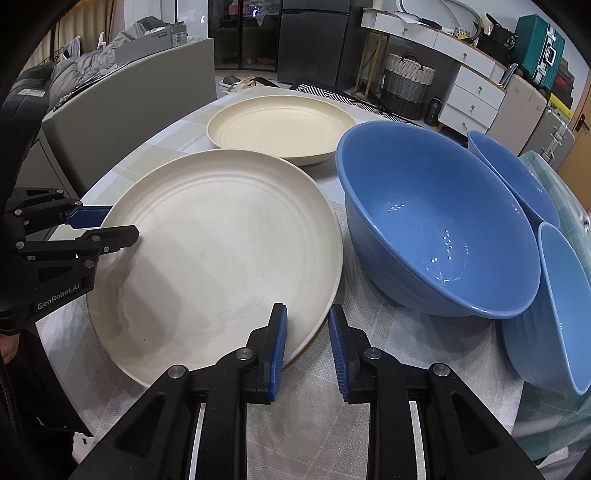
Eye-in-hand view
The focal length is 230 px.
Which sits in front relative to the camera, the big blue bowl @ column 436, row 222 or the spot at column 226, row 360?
spot at column 226, row 360

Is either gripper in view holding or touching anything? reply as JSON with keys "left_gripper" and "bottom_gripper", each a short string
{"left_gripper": "at the rim of the large cream plate, appears to be gripping it", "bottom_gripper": "open, nothing between its jaws"}

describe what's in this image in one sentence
Black robot grippers are over a table with a checked cloth, with cream plates and blue bowls on it and a bed, white drawers and suitcases in the room behind.

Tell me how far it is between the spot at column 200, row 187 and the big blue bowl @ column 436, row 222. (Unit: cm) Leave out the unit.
21.6

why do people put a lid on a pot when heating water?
Traps heat, so it boils faster

